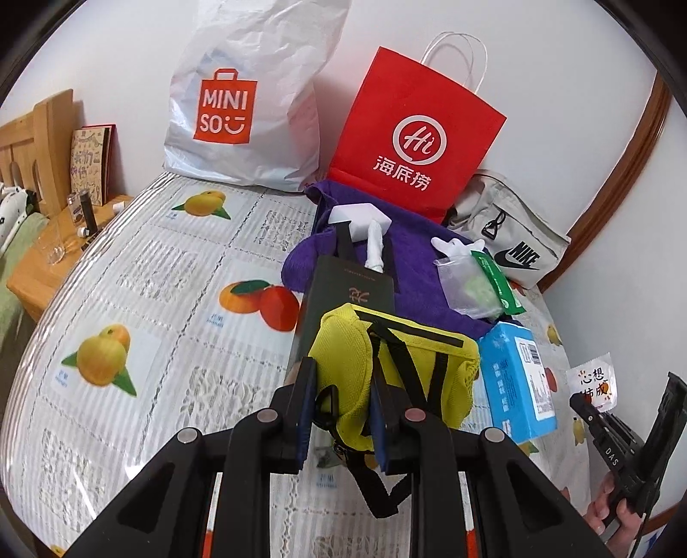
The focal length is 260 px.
The distance from the camera to the surface at <435, 224> comes out to 43.8 centimetres.
The range from the camera to the surface at <237, 505> is 4.2 centimetres.
In camera coordinates, the surface at <138, 294> has a depth of 20.7 centimetres.
The real-world distance between the surface at <198, 497> and the surface at <138, 294> is approximately 23.5 centimetres.
Relative to the camera, the surface at <176, 349> sits at a depth of 19.6 centimetres.
The 3D distance between the surface at <298, 437> and the surface at <176, 349> comes to 18.1 centimetres.
From the lens, the surface at <298, 437> is about 7.0 centimetres away.
From the lens, the surface at <269, 380> is about 21.5 centimetres away.
